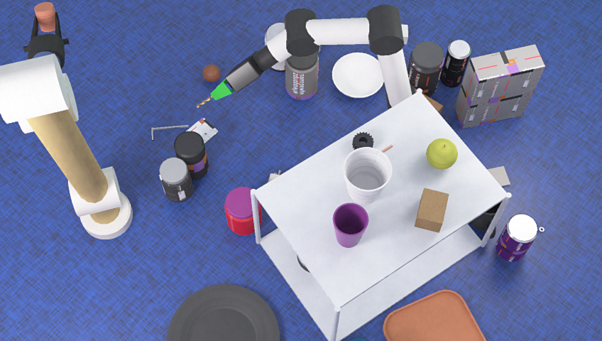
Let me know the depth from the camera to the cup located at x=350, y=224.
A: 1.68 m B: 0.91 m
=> A
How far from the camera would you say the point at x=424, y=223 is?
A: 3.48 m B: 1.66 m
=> B
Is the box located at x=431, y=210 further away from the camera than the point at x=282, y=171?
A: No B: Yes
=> A
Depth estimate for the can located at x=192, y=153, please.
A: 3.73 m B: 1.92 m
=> B
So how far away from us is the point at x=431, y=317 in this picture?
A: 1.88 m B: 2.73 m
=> A
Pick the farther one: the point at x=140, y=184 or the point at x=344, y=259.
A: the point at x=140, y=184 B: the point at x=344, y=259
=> A
